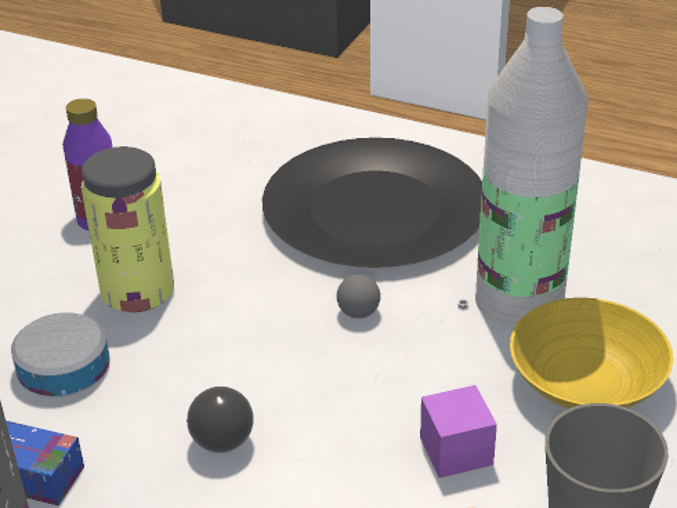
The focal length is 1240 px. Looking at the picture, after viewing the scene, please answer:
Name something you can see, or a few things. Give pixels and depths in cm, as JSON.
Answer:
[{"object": "bowl", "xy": [590, 352], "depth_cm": 115.9}, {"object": "cup", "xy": [603, 461], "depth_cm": 98.1}, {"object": "ball", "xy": [358, 296], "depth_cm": 118.4}, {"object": "bottle", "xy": [529, 174], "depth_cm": 108.7}]

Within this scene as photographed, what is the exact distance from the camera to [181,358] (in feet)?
3.85

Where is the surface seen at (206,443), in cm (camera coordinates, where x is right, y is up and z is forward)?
(-11.1, -16.0, 104.8)

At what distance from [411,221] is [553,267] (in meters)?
0.22

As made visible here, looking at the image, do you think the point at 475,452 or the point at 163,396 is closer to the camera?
the point at 475,452

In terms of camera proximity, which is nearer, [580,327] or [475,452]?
[475,452]

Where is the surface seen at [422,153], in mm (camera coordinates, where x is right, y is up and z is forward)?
(96, 114, 1420)

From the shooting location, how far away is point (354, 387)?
113.6cm

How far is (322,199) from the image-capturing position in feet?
4.49

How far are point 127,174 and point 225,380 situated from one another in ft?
0.69

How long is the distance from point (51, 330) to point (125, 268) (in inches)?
3.52

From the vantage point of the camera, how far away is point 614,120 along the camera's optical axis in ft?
9.21

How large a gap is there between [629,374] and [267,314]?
0.35m

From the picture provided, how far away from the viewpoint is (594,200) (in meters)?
1.36

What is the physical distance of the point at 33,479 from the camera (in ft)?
3.35

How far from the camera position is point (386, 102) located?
2.89 meters

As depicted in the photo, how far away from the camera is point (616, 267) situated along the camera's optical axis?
126.8 cm
